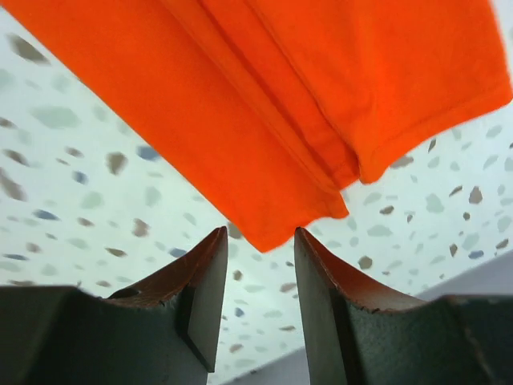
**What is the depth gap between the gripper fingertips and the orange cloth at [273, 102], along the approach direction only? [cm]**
10.2 cm

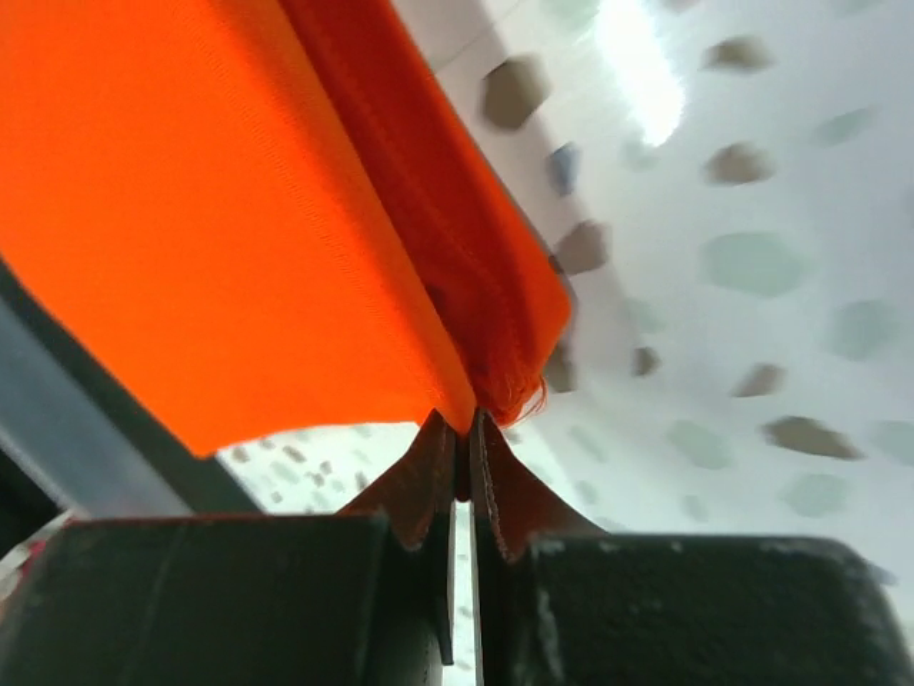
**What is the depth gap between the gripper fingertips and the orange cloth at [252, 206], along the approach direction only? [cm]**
5.2 cm

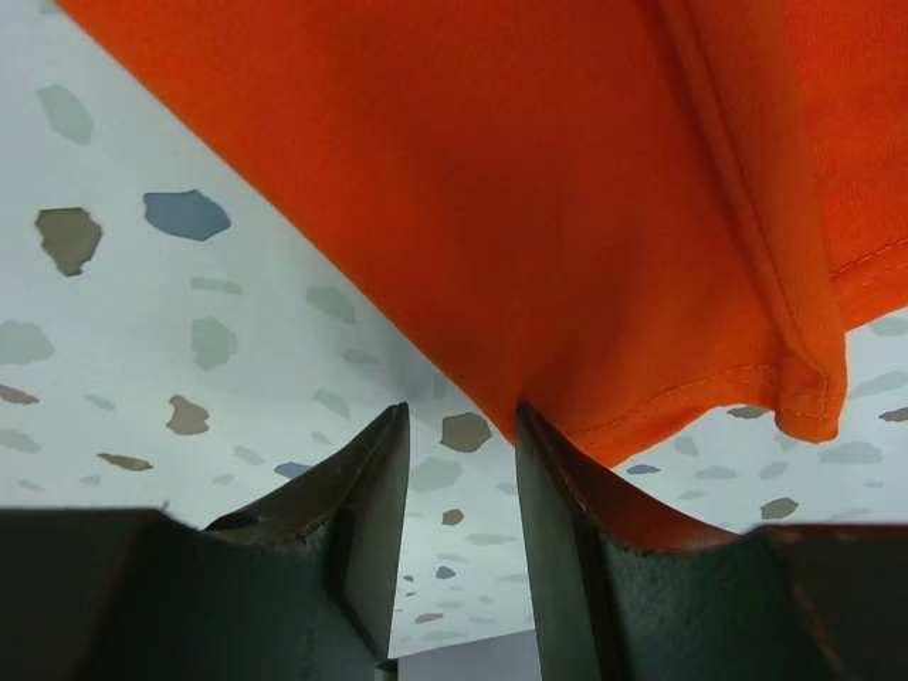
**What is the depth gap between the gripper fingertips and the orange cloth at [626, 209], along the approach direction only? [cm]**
1.0 cm

